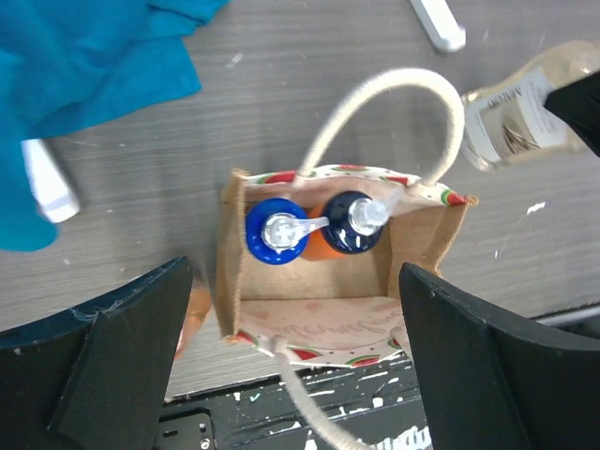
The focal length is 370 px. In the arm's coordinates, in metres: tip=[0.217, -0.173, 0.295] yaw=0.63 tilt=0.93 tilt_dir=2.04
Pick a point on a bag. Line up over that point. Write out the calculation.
Bag: at (319, 323)
Where the gripper would land: (258, 254)
Gap right in the image: about 0.070 m
Gap up in the image: about -0.075 m
Image right, in the arm's axes = (cos(yaw), sin(yaw)) = (cos(0.63), sin(0.63)) = (0.808, 0.589)
Image up, in the arm's axes = (-sin(yaw), cos(yaw)) = (-0.589, 0.808)
Move = gap right * image right + gap up * image up = 0.070 * (0.808, 0.589) + (-0.075) * (-0.589, 0.808) = (0.101, -0.019) m
Goal = tip + move = (0.217, -0.173) + (0.101, -0.019) = (0.318, -0.192) m
Length of the move = sqrt(0.101^2 + (-0.019)^2) = 0.103 m
Lined up before moving (within 0.02 m)? 0.103 >= 0.02, so no
